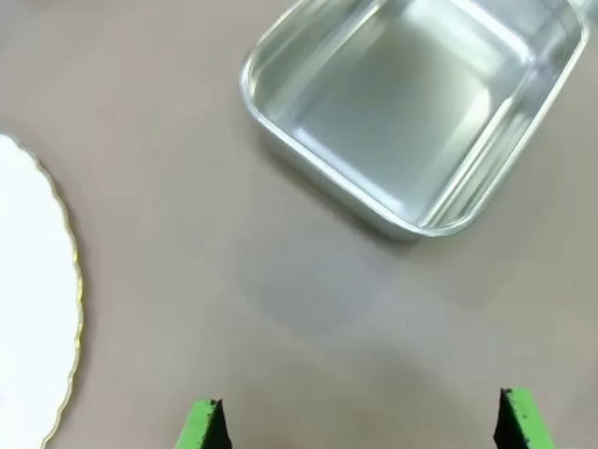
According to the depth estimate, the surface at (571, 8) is 241 millimeters from the camera.
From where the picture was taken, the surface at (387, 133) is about 276 millimeters away.
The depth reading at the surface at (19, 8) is 284 millimeters.
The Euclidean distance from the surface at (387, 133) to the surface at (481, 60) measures 83 millimeters.
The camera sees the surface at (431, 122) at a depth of 278 millimeters.
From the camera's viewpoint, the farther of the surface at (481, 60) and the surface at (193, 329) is the surface at (481, 60).
